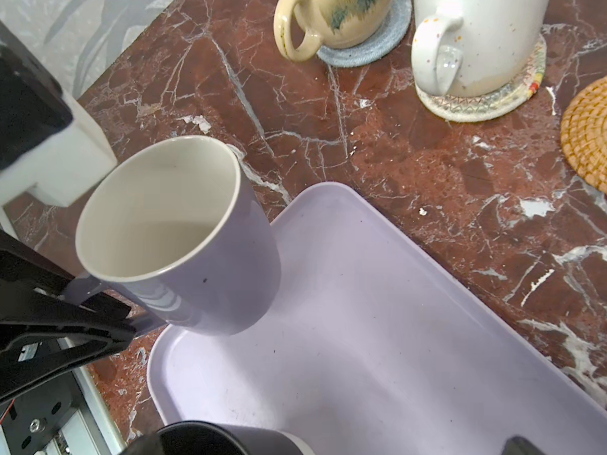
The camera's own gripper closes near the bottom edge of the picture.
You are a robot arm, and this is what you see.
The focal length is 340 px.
Tool tip moves 30 cm along its heading. Still short of the tray at (404,318) afterwards? True or false?
=> false
Determine if the end effector, advanced 10 cm along its pointing direction, would still be short of the cream coaster at (509,100). True or false?
=> true
Please give the horizontal and the vertical move that line up the jaws with the lavender mug at (211,266). (in cm)
=> left 5.3, up 0.8
What 3D move, in the hand's own frame, puts the fingertips on the grey coaster at (371,45) in cm?
=> right 5.0, up 10.9, forward 33.0
Please report the left/right offset of the tray at (404,318) from the gripper. (in cm)
=> right 5.9
Quick one: is the cream coaster at (509,100) leftward of the tool tip? True or false?
=> false
What's the remaining forward stroke to the lavender mug at (211,266) in cm?
=> 8.6
